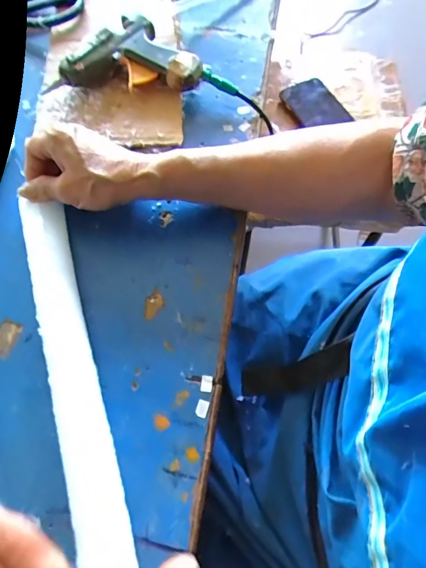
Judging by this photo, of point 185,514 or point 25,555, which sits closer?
point 25,555

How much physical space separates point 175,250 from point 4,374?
0.17 m

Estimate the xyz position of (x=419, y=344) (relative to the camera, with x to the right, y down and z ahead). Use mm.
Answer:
(99, 29, 188)

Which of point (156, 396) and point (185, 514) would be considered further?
point (156, 396)

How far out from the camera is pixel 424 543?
15.8cm

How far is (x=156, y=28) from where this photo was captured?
452 mm

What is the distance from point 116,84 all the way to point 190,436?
0.35 metres

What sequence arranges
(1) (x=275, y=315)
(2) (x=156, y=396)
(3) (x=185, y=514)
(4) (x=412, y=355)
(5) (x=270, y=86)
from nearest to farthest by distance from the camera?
(4) (x=412, y=355), (3) (x=185, y=514), (2) (x=156, y=396), (1) (x=275, y=315), (5) (x=270, y=86)

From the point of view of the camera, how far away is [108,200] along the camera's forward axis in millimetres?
318

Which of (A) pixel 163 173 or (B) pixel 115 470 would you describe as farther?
(A) pixel 163 173

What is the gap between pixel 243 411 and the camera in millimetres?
384

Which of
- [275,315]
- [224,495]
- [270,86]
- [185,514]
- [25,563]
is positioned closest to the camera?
[25,563]

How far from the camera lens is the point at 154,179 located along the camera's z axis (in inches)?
12.18

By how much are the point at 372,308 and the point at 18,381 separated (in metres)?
0.27

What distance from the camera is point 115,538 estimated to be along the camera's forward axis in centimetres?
25.9

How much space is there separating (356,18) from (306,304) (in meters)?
1.34

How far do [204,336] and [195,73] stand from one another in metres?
0.27

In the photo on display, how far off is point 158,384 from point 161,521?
0.302ft

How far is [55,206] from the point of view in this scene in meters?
0.34

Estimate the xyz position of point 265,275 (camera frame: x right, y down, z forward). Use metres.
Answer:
(0.059, -0.010, 0.440)

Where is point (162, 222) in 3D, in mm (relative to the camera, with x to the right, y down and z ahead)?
(-46, -57, 360)

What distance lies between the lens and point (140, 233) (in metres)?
0.36

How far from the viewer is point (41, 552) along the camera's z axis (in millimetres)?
169
